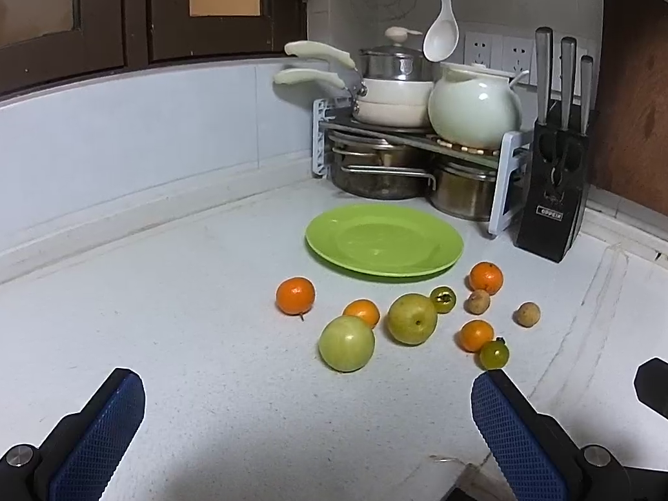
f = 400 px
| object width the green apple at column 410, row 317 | 0.048 m. |
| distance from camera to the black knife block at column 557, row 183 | 0.482 m. |
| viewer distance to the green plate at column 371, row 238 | 0.571 m. |
